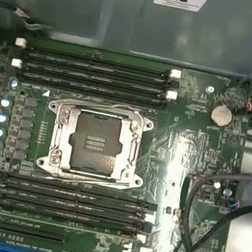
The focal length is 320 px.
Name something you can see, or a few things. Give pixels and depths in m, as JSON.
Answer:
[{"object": "empty processor socket", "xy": [94, 140], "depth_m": 0.305}]

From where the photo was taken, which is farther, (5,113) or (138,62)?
(138,62)

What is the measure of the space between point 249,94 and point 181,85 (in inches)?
2.68

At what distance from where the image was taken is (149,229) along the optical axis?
29.5 cm

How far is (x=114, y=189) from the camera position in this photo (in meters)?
0.304

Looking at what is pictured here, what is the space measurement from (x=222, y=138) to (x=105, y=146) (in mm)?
115

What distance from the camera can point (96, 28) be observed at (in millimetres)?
279

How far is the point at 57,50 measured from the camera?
1.008 feet

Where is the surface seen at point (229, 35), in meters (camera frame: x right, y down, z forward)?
(0.075, -0.067, 0.253)

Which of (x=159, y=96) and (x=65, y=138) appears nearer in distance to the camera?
(x=65, y=138)

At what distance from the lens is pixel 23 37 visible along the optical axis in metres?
0.303

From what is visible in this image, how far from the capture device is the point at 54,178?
0.294 metres

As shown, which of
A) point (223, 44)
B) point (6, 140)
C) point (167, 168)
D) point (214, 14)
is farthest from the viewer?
point (167, 168)

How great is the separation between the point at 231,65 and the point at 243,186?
11.6 centimetres

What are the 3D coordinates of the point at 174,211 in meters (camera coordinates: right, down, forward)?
(0.046, 0.083, 0.311)

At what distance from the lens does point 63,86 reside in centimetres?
30.7

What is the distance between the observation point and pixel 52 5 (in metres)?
0.250

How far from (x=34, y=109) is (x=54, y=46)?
6.6 centimetres
